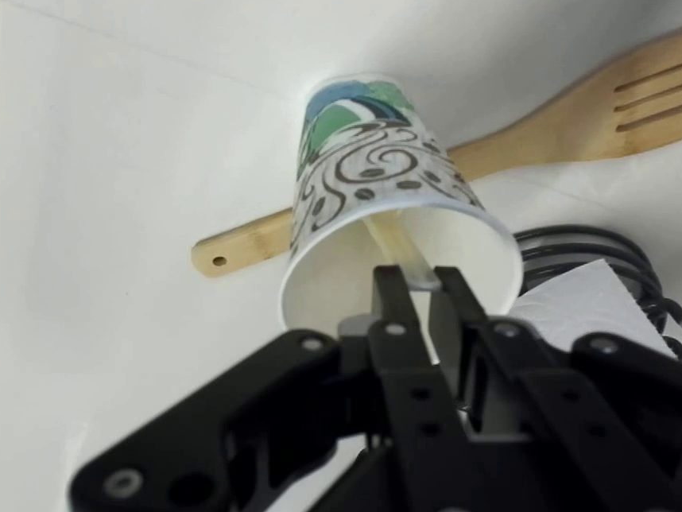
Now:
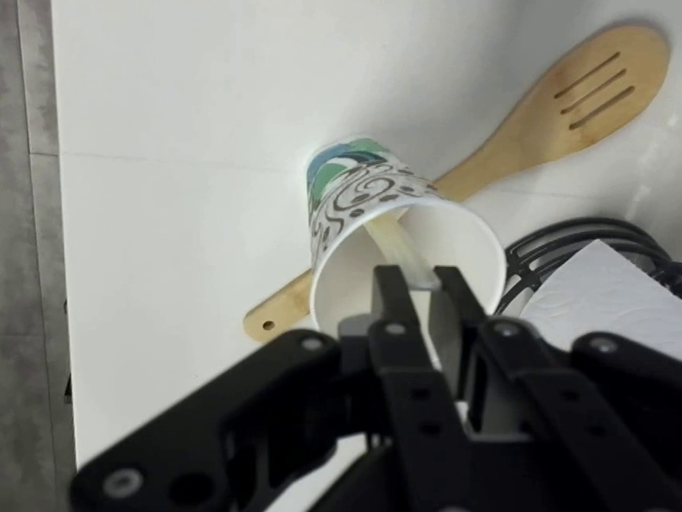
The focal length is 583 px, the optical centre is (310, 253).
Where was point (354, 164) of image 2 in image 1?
[369, 118]
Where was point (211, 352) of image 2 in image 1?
[146, 273]
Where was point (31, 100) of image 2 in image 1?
out of view
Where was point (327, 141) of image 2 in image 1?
[340, 72]
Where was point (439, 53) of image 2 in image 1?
[506, 1]
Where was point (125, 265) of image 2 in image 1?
[63, 158]
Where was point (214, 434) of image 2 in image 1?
on the gripper
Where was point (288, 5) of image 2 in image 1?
out of view
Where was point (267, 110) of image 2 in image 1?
[278, 15]
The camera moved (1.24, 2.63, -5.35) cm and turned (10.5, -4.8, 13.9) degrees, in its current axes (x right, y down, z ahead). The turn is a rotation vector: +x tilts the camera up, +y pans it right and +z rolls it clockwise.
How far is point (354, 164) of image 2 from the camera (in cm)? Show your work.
Match in image 1: (369, 118)
Lens distortion: small
Without the rotation = (369, 118) rotated by (-10.5, 4.8, -13.9) degrees = (395, 210)
Disparity in y = 210 − 164 = 46 px
Pixels from centre = 210 − 253 = -43 px
Depth = (focal length × move down − pixels from centre × move ahead) / disparity = (583 × 2.63 − (-43) × (-5.35)) / 46 = (1533.29 − 230.05) / 46 = 1303.24 / 46 = 28.3 cm
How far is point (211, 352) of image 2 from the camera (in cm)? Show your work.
Match in image 1: (146, 273)
Lens distortion: small
Without the rotation = (146, 273) rotated by (-10.5, 4.8, -13.9) degrees = (216, 413)
Disparity in y = 413 − 352 = 61 px
Pixels from centre = 413 − 253 = 160 px
Depth = (focal length × move down − pixels from centre × move ahead) / disparity = (583 × 2.63 − 160 × (-5.35)) / 61 = (1533.29 − (-856)) / 61 = 2389.29 / 61 = 39.2 cm
